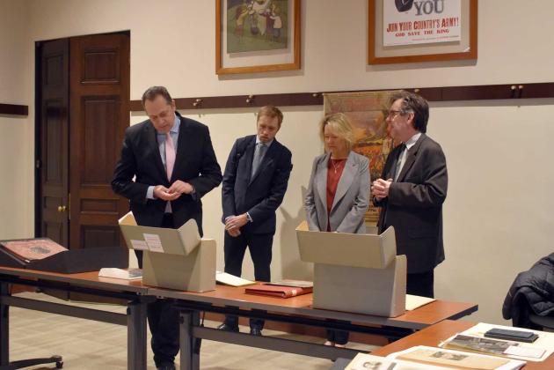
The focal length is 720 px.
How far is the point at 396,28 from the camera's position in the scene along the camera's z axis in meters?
4.88

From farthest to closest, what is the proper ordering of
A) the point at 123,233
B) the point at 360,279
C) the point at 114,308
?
the point at 114,308, the point at 123,233, the point at 360,279

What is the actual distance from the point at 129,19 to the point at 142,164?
2587mm

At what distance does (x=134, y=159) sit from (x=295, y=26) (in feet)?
5.88

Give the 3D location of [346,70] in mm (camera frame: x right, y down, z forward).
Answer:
(493, -820, 5129)

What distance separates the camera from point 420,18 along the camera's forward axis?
15.7ft

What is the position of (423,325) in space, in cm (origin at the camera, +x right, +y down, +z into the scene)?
(51, 49, 252)

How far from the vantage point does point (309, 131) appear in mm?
5328

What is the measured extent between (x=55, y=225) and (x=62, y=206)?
9.5 inches

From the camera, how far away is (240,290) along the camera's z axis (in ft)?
10.5

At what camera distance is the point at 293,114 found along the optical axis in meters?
5.39

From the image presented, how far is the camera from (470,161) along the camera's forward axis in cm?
468

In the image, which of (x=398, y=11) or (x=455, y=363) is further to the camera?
(x=398, y=11)

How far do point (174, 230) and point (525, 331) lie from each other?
4.74 ft

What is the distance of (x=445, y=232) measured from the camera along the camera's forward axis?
4.79m

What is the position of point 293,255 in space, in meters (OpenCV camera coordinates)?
(0.12, 0.53, 5.43)

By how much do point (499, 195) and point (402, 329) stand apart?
2.13 meters

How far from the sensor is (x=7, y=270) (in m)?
3.71

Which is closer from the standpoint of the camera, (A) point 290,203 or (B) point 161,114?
(B) point 161,114

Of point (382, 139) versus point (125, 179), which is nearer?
point (125, 179)

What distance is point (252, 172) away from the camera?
508 cm

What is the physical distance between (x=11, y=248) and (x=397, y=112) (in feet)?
7.13

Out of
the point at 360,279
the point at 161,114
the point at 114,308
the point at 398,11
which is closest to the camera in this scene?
the point at 360,279
